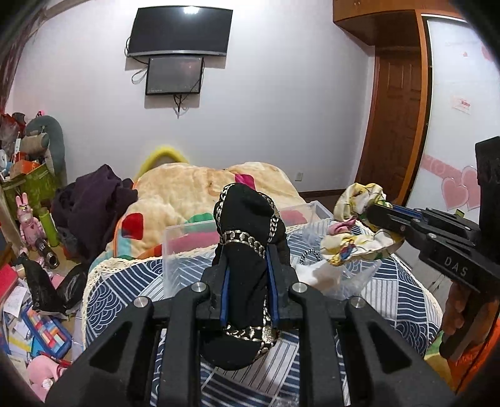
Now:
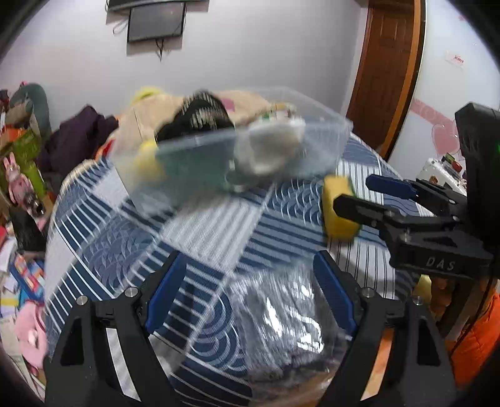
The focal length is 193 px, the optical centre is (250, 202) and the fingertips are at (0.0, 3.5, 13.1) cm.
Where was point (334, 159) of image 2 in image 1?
[361, 285]
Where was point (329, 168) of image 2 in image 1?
[356, 291]
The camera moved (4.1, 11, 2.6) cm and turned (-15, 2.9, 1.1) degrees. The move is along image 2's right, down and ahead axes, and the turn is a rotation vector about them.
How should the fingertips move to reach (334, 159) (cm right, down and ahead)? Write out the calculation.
In image 1: (361, 285)
Lens distortion: too large to triangulate
Depth ≈ 22.8 cm
Right of the camera ≈ 10.8 cm
Down from the camera ≈ -5.6 cm
From the fingertips = (right, down, depth) - fingertips = (10.8, -5.6, 22.8) - (0.0, 3.5, 13.1) = (10.8, -9.1, 9.7) cm
Would the fingertips close on that exact spot? no
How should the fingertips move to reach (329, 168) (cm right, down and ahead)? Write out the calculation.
In image 1: (356, 291)
Lens distortion: too large to triangulate
Depth ≈ 24.0 cm
Right of the camera ≈ 10.6 cm
Down from the camera ≈ -4.5 cm
From the fingertips = (right, down, depth) - fingertips = (10.6, -4.5, 24.0) - (0.0, 3.5, 13.1) = (10.6, -8.0, 10.9) cm
Would the fingertips close on that exact spot? no
